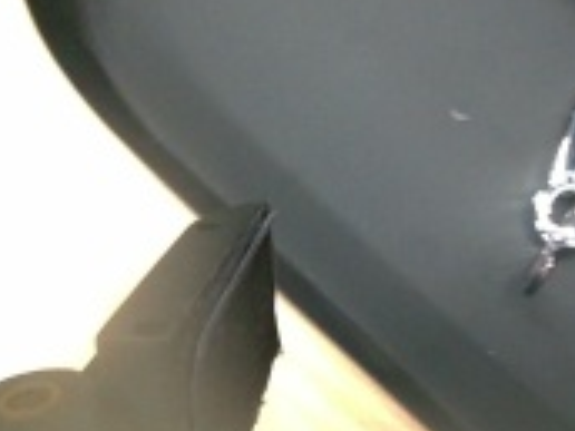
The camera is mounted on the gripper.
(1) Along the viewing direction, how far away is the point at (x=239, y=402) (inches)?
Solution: 3.4 in
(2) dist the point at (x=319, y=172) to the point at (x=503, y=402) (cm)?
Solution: 7.4 cm
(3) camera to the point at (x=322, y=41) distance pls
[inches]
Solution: 7.6 in
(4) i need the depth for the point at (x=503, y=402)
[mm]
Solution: 172 mm
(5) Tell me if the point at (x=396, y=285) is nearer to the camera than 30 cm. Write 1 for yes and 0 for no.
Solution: 1
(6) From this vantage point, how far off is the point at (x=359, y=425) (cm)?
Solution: 18.0 cm
